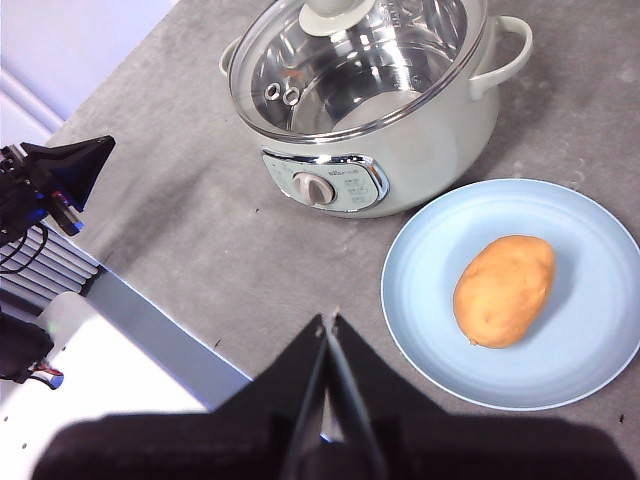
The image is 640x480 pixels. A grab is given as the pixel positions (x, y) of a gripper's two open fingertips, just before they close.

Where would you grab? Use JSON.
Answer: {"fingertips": [[459, 265], [552, 324]]}

